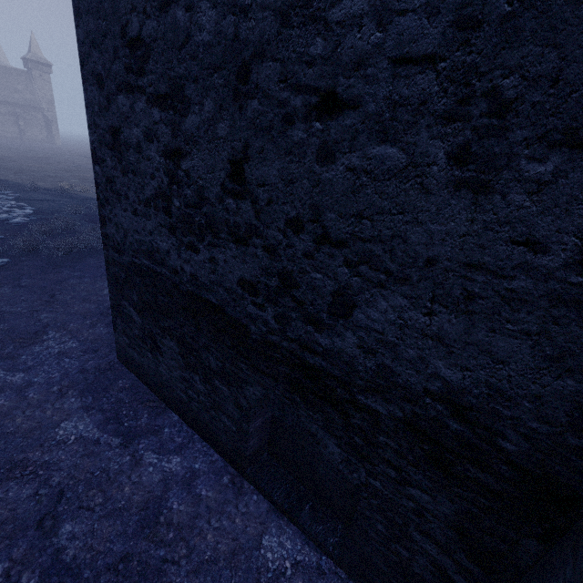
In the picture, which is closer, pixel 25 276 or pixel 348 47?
pixel 348 47

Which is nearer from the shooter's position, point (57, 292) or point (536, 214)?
point (536, 214)

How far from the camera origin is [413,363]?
6.64ft

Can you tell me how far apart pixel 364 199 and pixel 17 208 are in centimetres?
1916

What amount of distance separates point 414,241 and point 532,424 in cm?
126

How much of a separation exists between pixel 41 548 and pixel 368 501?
11.1 feet

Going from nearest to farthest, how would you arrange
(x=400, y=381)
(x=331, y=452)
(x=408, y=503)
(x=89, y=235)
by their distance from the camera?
(x=400, y=381)
(x=408, y=503)
(x=331, y=452)
(x=89, y=235)

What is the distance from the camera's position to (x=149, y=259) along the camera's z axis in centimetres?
388

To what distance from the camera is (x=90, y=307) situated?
7.25 meters

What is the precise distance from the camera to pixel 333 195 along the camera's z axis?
204 cm

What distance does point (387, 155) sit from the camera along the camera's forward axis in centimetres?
176

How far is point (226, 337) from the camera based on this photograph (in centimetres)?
329

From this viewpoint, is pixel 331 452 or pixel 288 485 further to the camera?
pixel 288 485

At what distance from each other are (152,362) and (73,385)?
5.15 ft

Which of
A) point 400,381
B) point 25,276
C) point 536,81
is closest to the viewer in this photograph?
point 536,81

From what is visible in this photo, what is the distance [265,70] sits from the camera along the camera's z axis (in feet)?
6.89

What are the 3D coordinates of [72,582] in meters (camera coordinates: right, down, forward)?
(-2.12, 2.81, 2.82)

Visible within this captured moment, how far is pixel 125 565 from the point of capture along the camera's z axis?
9.79ft

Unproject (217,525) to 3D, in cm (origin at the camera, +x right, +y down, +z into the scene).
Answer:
(-87, 274, 341)

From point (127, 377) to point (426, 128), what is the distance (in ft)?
19.1

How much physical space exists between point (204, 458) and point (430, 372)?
11.7 feet

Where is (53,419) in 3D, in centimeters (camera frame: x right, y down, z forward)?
(-355, 191, 435)

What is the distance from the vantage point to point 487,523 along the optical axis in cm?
202
